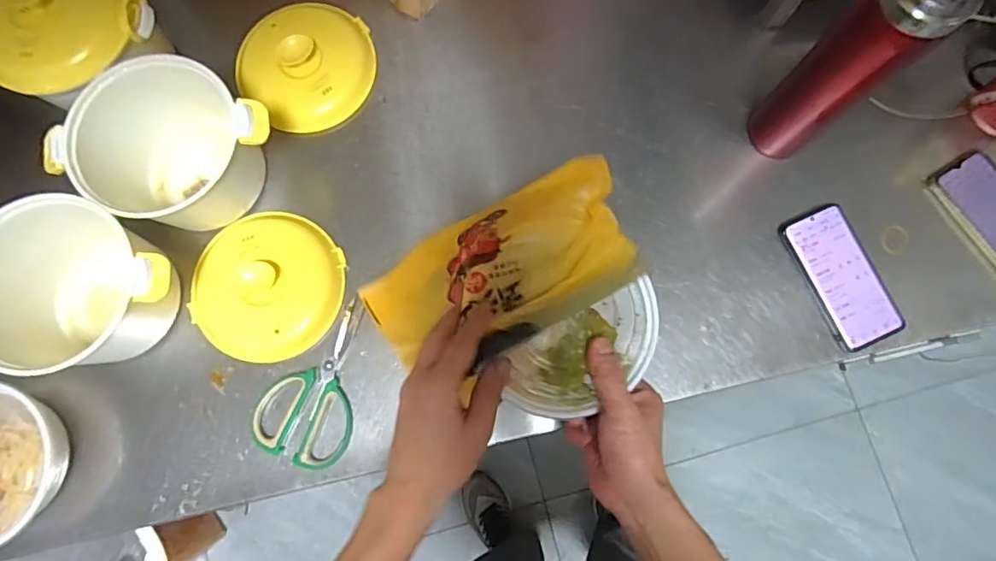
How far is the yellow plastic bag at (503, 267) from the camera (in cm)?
50.1
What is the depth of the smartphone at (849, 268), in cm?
61.3
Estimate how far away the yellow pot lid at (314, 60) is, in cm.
66.3
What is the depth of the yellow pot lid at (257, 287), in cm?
60.5
